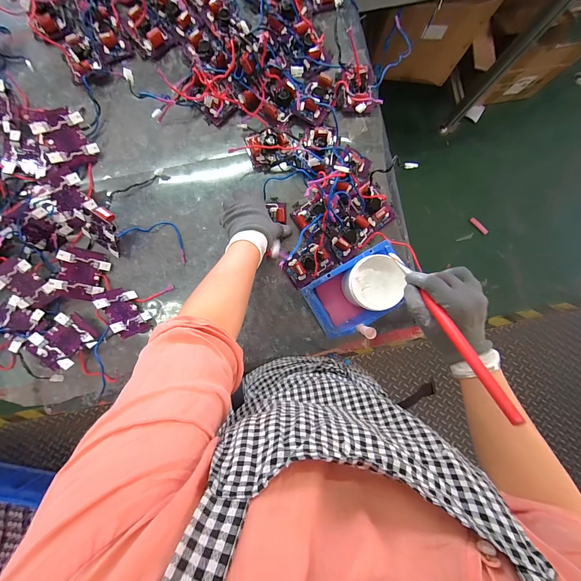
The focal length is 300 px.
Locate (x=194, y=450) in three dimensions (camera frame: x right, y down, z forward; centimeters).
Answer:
(-6.9, 11.5, 21.2)

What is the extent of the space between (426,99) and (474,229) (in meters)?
0.633

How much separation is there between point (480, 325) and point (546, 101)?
5.926 feet

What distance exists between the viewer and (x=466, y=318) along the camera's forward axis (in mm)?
360

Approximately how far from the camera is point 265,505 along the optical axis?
177 millimetres

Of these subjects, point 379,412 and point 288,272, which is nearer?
point 379,412

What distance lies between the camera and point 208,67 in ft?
1.967

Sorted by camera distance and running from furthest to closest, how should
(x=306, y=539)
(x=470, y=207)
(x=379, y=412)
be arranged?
(x=470, y=207)
(x=379, y=412)
(x=306, y=539)

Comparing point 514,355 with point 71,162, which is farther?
point 71,162

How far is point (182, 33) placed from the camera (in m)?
0.597

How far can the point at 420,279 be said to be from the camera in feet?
1.271

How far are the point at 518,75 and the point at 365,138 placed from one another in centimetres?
109.8

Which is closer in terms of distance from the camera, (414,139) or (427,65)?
(427,65)

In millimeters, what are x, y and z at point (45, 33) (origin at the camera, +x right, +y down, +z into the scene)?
(-490, -514, 591)

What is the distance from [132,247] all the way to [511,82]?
158.3cm

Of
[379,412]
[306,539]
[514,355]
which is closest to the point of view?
[306,539]

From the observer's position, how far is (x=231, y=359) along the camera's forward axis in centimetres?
34.4

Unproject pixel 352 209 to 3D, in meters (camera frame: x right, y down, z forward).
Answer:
(0.125, -0.163, 0.600)

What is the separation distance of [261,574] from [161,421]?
0.114 m

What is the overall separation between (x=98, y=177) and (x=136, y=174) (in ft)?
0.268

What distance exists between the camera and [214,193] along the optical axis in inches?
23.87

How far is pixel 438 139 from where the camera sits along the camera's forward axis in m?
1.328

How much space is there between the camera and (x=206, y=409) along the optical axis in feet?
0.823
